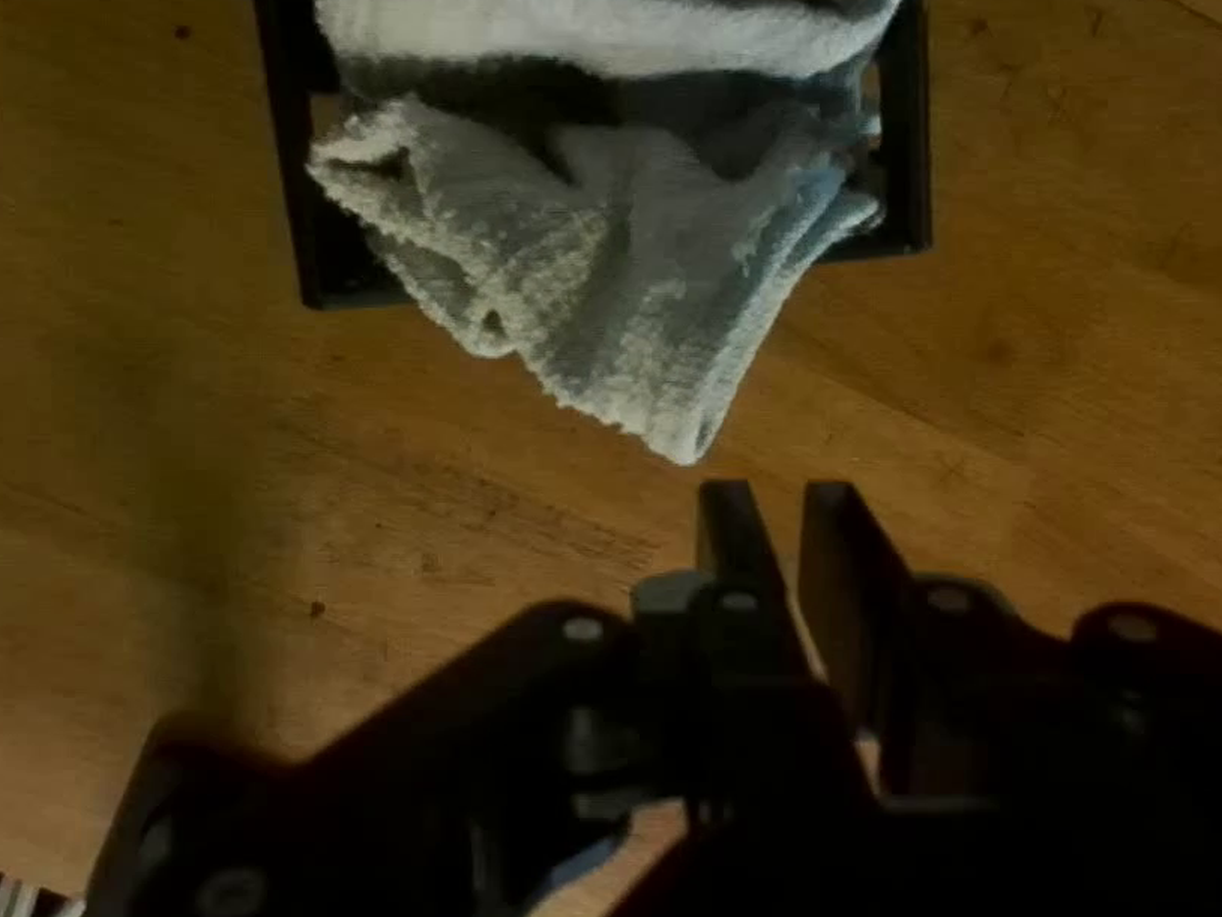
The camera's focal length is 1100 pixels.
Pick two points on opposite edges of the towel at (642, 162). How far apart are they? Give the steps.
Actual span: about 11.2 cm
Opposite edges: (335, 127), (876, 189)
Span in pixels = sqrt((876 - 335)^2 + (189 - 127)^2) = 545 px
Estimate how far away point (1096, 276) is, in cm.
36.9
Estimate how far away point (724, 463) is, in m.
0.384
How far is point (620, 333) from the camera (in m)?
0.201
